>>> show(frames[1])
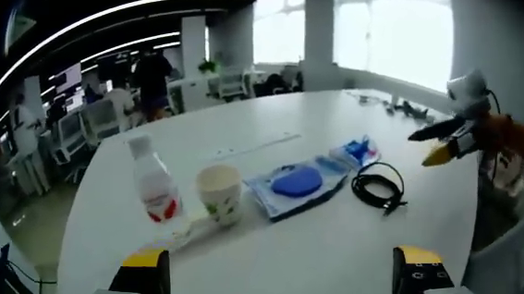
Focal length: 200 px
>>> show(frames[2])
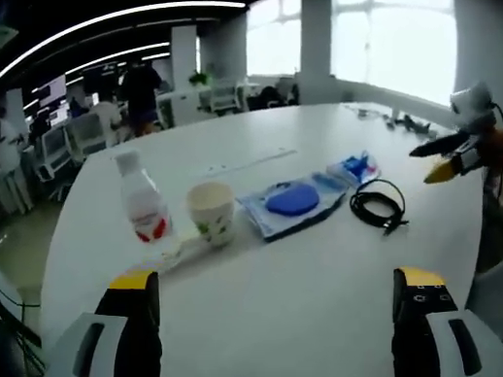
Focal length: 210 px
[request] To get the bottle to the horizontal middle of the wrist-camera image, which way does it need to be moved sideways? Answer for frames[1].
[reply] right
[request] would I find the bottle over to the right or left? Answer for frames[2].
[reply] left
